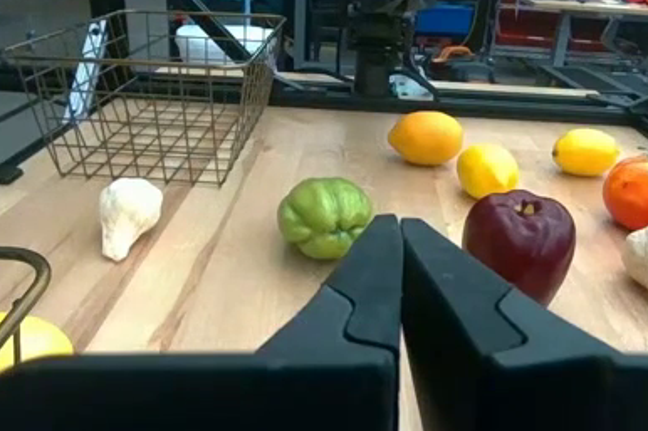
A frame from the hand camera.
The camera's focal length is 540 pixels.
Suppose the arm on whichever side of the frame is closer handles the dark red apple. Is that the right-side arm?
[1] no [2] yes
2
From the camera's view, to sweep the dark red apple away from the gripper, do you sweep to the right?
[1] no [2] yes
2
